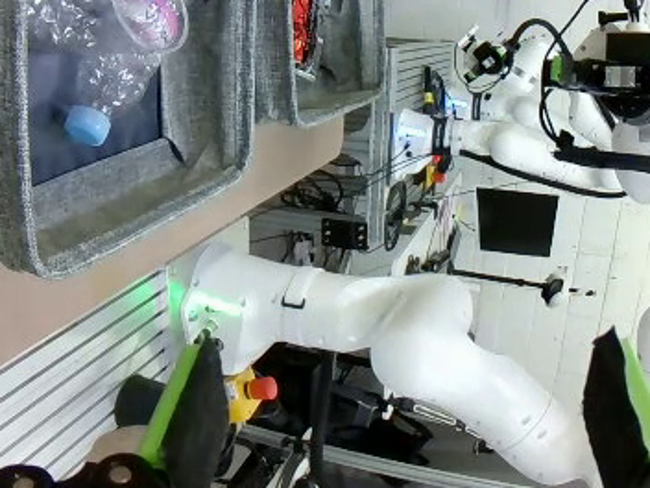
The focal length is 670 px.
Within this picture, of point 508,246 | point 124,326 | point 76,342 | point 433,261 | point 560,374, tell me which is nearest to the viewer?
point 76,342

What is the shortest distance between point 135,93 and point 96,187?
0.087m

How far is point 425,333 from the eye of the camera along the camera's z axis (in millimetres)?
850

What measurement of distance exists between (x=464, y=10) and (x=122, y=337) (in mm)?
3110

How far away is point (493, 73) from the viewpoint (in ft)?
5.729

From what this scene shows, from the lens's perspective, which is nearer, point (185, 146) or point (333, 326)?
point (185, 146)

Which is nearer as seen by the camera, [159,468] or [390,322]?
[159,468]

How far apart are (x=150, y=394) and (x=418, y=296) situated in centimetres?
38.1

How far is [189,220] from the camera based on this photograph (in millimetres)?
674

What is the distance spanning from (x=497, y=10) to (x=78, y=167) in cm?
330.5

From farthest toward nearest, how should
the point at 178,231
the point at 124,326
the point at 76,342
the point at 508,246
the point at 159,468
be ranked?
the point at 508,246 → the point at 124,326 → the point at 76,342 → the point at 178,231 → the point at 159,468

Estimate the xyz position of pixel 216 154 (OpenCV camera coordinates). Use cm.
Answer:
(-10.0, -8.1, 60.8)

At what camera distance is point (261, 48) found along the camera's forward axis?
2.158 ft

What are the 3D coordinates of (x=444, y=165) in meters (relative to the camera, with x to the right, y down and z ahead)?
(0.435, -0.284, 2.413)

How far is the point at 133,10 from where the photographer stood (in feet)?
1.581

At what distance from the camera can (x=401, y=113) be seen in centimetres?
198.5

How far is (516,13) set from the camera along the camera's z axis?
3.331 meters

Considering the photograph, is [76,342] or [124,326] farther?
[124,326]

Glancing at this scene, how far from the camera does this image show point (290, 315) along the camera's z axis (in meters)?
0.919

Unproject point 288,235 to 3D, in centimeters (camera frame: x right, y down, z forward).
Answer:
(-12.1, -2.7, 225.6)

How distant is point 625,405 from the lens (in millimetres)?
114

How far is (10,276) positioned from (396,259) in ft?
5.898

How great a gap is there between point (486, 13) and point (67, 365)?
3.214 metres
